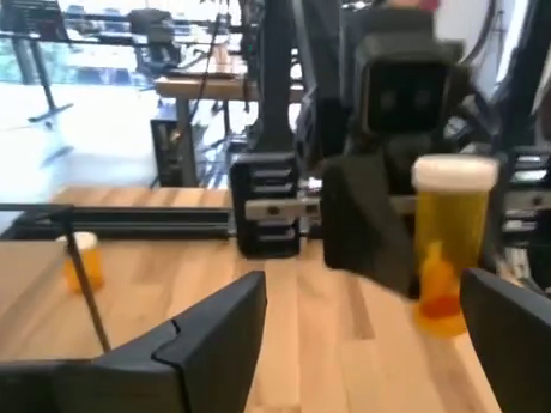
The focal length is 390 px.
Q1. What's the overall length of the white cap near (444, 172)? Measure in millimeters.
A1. Best guess, 26 mm.

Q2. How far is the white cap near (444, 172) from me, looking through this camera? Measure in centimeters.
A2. About 12.1 cm from the camera.

